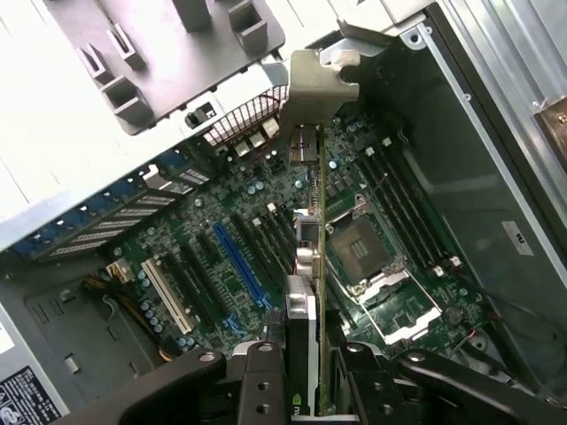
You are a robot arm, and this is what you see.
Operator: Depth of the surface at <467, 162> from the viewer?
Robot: Estimated at 10.5 in.
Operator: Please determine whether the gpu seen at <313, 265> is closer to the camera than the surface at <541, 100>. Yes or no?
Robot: yes
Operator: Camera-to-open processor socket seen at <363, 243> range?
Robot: About 14.6 in.
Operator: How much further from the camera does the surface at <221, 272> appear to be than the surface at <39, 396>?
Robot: That's about 5.7 in.
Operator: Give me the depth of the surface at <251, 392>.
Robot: Approximately 3.2 in.
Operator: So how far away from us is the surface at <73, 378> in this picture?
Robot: The depth is 9.6 in.
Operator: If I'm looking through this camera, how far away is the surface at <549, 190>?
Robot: Somewhere near 8.8 in.
